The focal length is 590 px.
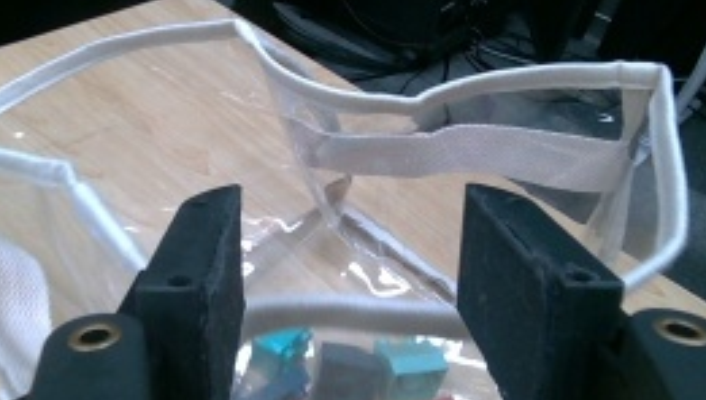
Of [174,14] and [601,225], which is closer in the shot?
[601,225]

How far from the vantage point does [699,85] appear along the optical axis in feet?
5.889

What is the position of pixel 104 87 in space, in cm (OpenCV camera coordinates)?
(-21.5, -9.7, 48.9)

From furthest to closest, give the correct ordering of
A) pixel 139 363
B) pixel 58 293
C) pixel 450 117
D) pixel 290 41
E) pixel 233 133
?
pixel 290 41 → pixel 233 133 → pixel 450 117 → pixel 58 293 → pixel 139 363

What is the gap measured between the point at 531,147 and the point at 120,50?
199 mm

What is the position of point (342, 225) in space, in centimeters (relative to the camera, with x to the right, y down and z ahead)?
(-0.9, 1.8, 41.7)

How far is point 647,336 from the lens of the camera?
69 mm

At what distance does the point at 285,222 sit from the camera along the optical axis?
1.345 feet

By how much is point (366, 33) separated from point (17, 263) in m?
1.639

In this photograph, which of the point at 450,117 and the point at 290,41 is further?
the point at 290,41

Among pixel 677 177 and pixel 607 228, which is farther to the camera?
pixel 607 228

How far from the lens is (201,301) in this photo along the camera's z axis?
0.070 meters

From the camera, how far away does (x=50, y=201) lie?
0.632 ft

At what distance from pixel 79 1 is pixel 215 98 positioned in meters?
1.114

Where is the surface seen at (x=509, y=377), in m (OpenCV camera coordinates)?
(0.022, 0.025, 0.085)

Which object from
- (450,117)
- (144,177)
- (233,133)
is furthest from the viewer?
(233,133)

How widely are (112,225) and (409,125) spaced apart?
15.9 centimetres

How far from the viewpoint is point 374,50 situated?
1799mm

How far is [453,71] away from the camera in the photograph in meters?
1.897

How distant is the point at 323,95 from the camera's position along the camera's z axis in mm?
230

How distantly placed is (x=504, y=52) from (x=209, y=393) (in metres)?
2.089

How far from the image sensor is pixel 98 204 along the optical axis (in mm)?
150
